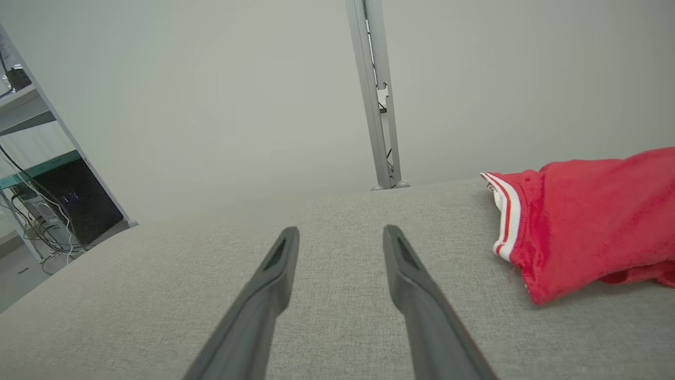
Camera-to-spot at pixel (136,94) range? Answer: ~71.6 cm.
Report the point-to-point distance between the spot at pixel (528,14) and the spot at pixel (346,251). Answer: ~61.2 cm.
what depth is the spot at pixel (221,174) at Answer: ~81.8 cm.
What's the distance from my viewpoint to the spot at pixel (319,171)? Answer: ~76.2 cm.
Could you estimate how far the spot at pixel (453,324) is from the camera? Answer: ~6.6 cm.
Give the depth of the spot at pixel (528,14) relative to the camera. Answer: ~49.9 cm.
